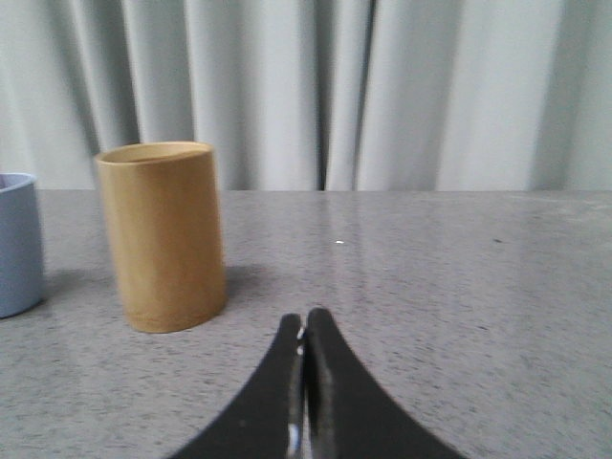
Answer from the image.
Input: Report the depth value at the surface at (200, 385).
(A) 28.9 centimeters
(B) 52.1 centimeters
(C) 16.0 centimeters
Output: A
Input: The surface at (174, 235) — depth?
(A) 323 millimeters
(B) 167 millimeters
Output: A
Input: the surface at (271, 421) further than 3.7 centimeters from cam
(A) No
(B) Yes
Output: B
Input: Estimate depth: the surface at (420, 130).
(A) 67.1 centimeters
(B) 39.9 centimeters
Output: A
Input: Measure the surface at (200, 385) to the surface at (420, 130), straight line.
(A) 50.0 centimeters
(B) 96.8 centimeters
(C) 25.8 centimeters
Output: A
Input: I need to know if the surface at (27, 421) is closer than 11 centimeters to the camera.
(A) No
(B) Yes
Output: A
